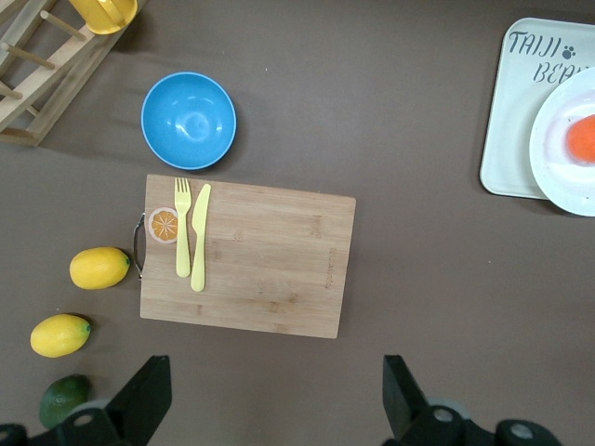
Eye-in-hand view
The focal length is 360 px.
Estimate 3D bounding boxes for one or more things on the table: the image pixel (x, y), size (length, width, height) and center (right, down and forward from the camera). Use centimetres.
1. yellow lemon: [98, 268], [7.8, 6.0, 5.6], [-30.0, 6.6, 56.2] cm
2. blue bowl: [189, 121], [13.4, 12.8, 4.7], [-15.7, -14.9, 53.9] cm
3. yellow lemon: [58, 335], [7.4, 5.9, 5.7], [-37.1, 17.3, 57.5] cm

